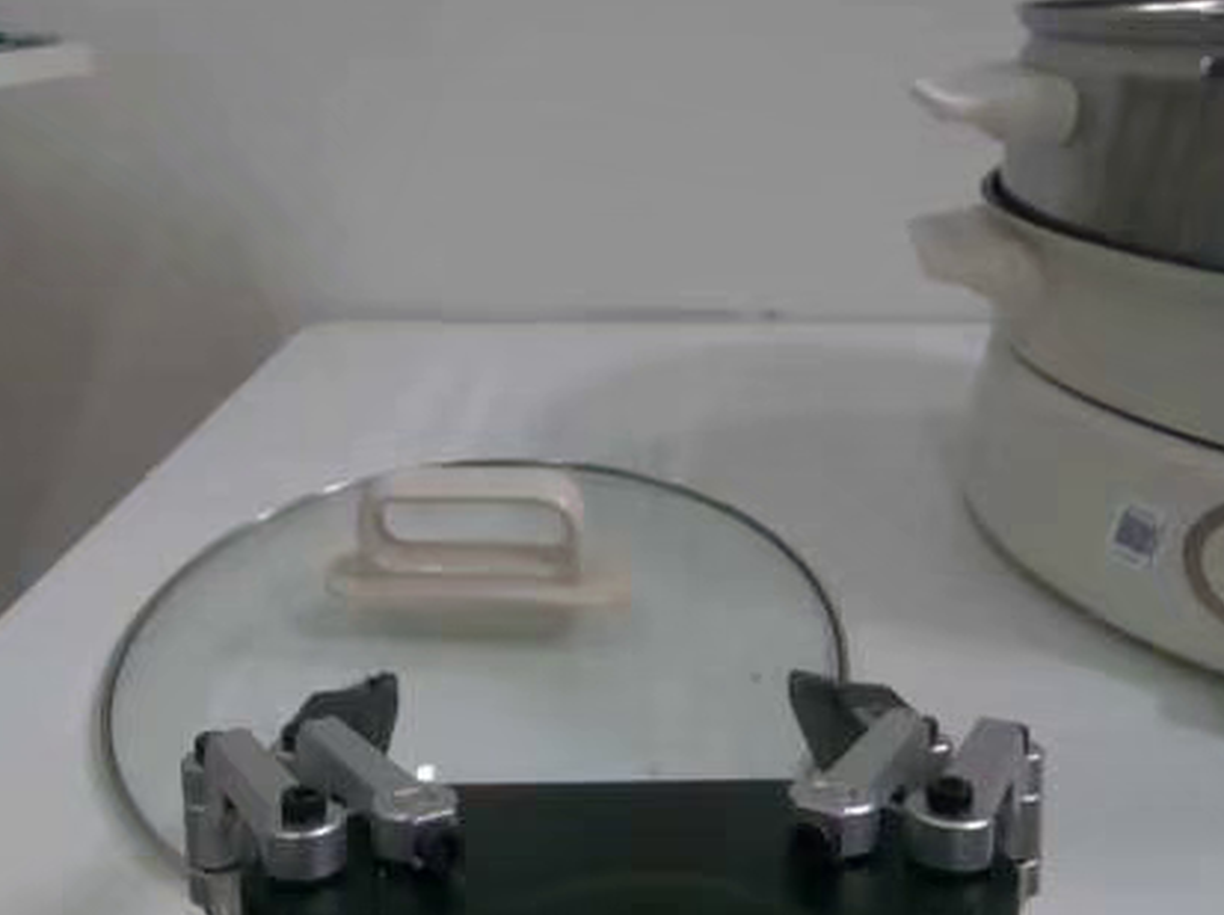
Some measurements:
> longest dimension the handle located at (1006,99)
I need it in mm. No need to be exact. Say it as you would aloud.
fifty-three millimetres
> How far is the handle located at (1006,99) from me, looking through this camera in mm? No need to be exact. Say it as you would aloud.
three hundred fifty-four millimetres
